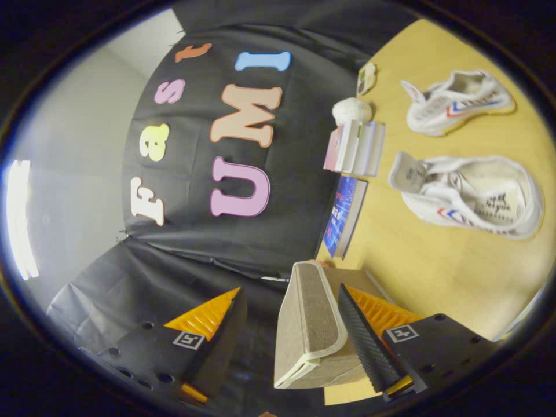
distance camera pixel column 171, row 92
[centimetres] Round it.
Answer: Roughly 82 centimetres
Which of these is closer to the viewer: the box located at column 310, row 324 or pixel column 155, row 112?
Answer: The box located at column 310, row 324
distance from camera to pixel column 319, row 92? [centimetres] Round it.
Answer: Roughly 77 centimetres
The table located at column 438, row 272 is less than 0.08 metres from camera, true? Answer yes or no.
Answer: No
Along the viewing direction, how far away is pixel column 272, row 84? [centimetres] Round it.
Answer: Roughly 78 centimetres
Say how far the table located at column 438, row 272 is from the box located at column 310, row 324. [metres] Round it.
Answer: Roughly 0.19 metres
